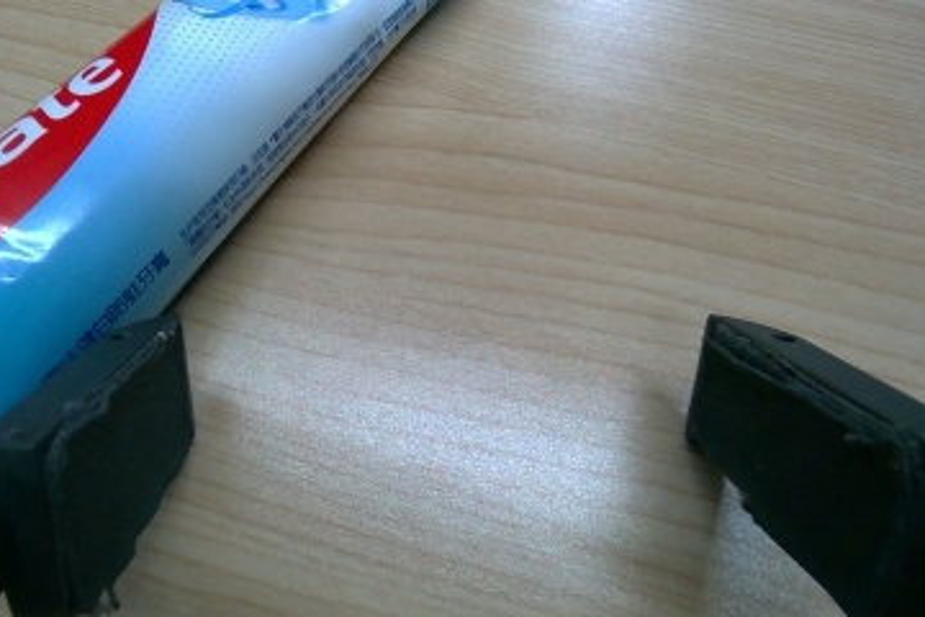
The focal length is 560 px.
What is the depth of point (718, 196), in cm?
12.6
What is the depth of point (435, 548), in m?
0.094
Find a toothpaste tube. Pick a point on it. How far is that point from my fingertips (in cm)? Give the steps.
Where the fingertips would meet: pixel (433, 340), depth ≈ 11.2 cm
Toothpaste tube: pixel (52, 245), depth ≈ 8.3 cm
Ahead = object depth - fingertip depth = 8.3 - 11.2 = -2.9 cm
Right of the fingertips ≈ -5.9 cm
Down from the fingertips ≈ -1.6 cm
Distance = √(ahead² + right² + down²) = √((-2.9)² + (-5.9)² + (-1.6)²) = 6.8 cm
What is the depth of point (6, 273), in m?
0.079
